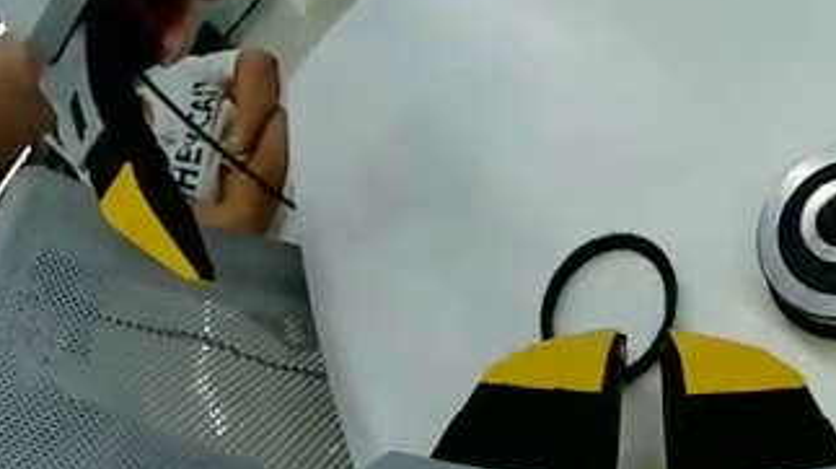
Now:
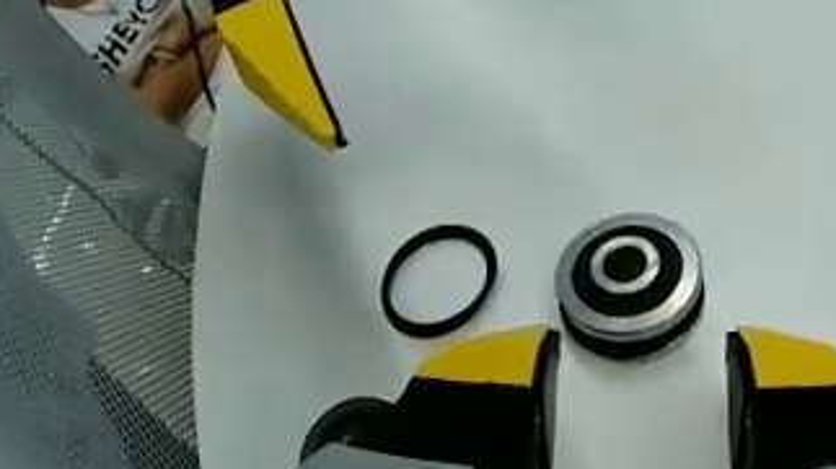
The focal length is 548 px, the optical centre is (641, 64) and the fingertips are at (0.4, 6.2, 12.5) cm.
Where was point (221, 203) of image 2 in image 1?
[334, 290]
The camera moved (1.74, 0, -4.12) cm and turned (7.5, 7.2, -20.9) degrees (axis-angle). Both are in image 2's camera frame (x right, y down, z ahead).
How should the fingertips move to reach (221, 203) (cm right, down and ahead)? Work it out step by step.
Same point in image 1: (334, 290)
Lens distortion: too large to triangulate
Depth by eye ≈ 21.5 cm
Right of the camera ≈ -21.6 cm
Down from the camera ≈ 7.2 cm
From the fingertips = (right, down, depth) − fingertips = (-21.6, 7.2, 21.5) − (0.4, 6.2, 12.5) = (-22.0, 1.0, 9.0) cm
If I closed now, would that point be between the fingertips? no
